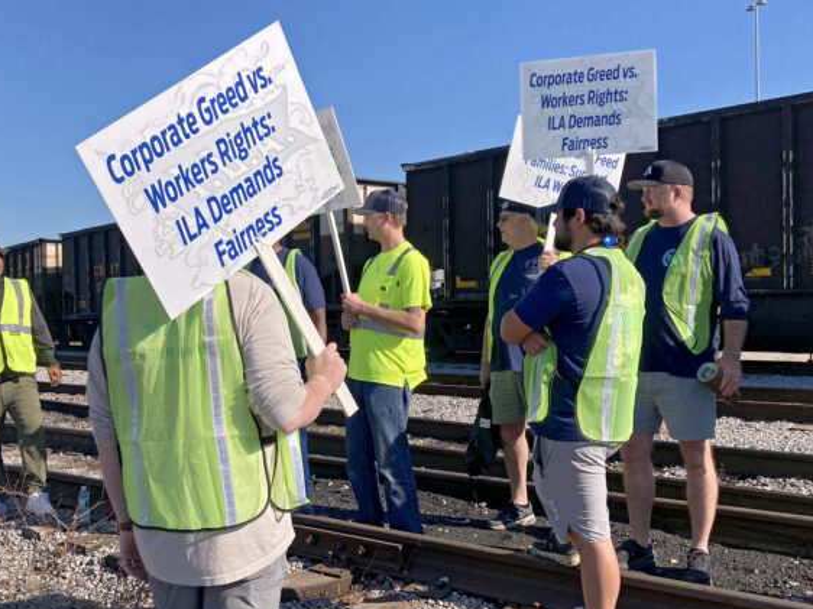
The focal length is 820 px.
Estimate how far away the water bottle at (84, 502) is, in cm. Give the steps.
Opposite edges: (84, 485), (82, 524)
True span ≈ 27.7 cm
Span in the image = √((84 − 82)² + (524 − 485)²) = 39 px
Depth = focal length × true span ÷ span in the image = 820 × 27.7 ÷ 39 = 582.4 cm
